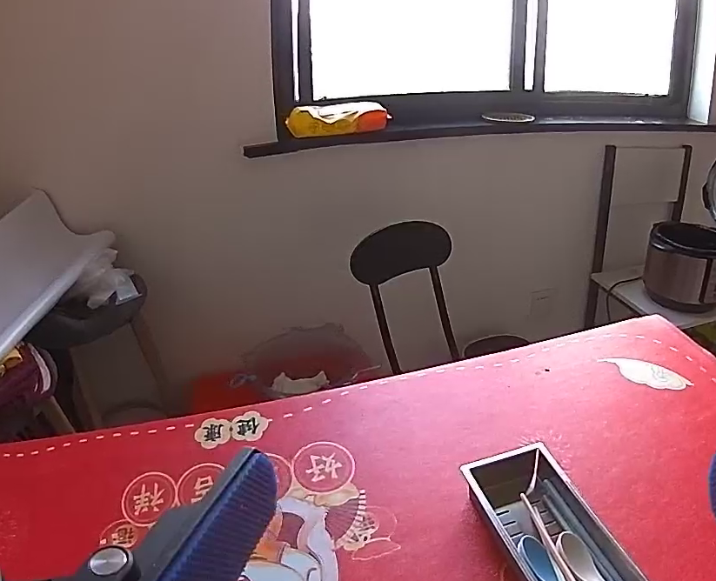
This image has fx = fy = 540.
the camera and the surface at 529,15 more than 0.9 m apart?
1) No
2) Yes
2) Yes
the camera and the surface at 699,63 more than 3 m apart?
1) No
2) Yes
1) No
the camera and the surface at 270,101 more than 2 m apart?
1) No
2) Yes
1) No
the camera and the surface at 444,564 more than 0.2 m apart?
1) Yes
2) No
1) Yes
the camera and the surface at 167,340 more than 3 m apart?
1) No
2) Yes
1) No
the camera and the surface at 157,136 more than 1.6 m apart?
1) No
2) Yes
1) No
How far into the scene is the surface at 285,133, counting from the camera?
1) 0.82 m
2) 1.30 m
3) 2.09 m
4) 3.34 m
2) 1.30 m
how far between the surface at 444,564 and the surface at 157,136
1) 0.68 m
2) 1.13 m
2) 1.13 m
